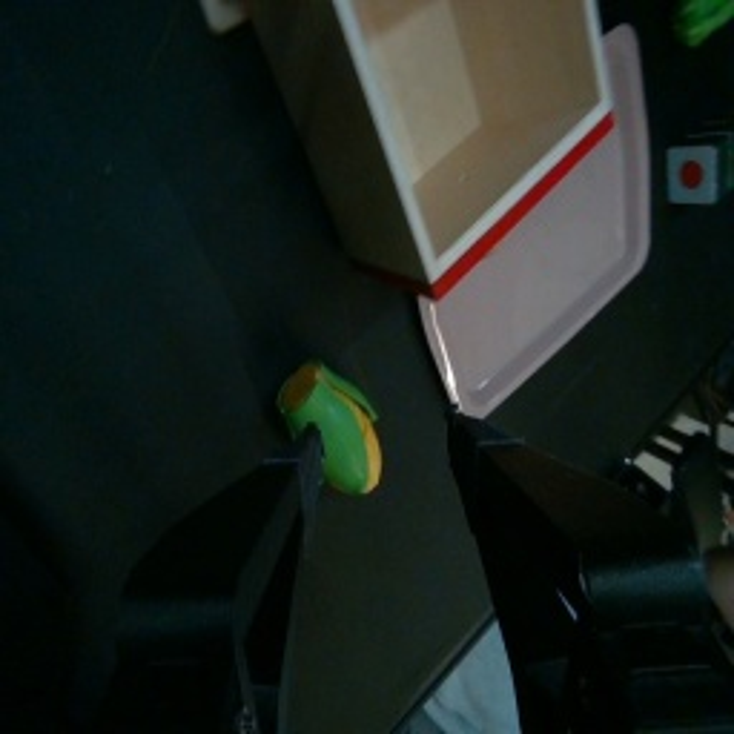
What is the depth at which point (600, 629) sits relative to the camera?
0.233 ft

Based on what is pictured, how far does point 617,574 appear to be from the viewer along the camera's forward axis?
0.072 m

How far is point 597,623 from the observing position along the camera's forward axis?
0.233 ft

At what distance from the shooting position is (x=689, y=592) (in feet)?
0.234

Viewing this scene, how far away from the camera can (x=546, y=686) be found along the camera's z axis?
0.099 meters

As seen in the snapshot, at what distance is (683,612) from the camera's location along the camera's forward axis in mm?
72

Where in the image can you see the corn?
(334, 431)

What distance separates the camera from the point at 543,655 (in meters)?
0.101
